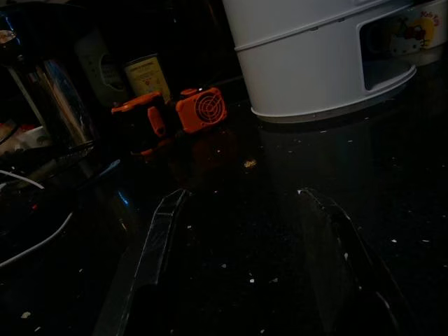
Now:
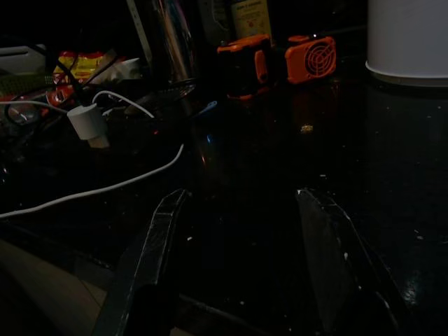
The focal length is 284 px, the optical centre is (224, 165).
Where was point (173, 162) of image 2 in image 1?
[56, 234]
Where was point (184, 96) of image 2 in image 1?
[80, 160]
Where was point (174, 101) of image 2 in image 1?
[69, 167]
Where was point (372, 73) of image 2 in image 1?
[255, 115]
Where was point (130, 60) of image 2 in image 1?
[35, 129]
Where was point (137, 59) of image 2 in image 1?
[41, 127]
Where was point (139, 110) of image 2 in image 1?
[29, 183]
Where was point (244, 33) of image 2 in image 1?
[142, 91]
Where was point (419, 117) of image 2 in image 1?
[282, 153]
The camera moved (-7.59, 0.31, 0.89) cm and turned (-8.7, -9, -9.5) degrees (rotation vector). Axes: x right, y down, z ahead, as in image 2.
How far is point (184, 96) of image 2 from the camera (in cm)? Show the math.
Same point in image 1: (80, 160)
Lens distortion: small
Without the rotation = (80, 160) rotated by (8.7, 9, 9.5) degrees = (136, 99)
Disparity in x = 136 − 184 = -48 px
Pixels from centre = 136 − 224 = -88 px
Depth = (focal length × move right − pixels from centre × move ahead) ÷ disparity = (284 × (-7.59) − (-88) × 0.89) ÷ (-48) = (-2155.56 − (-78.32)) ÷ (-48) = -2077.24 ÷ (-48) = 43.3 cm
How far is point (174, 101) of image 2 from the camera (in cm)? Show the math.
Same point in image 1: (69, 167)
Lens distortion: small
Without the rotation = (69, 167) rotated by (8.7, 9, 9.5) degrees = (126, 104)
Disparity in x = 126 − 174 = -48 px
Pixels from centre = 126 − 224 = -98 px
Depth = (focal length × move right − pixels from centre × move ahead) ÷ disparity = (284 × (-7.59) − (-98) × 0.89) ÷ (-48) = (-2155.56 − (-87.22)) ÷ (-48) = -2068.34 ÷ (-48) = 43.1 cm
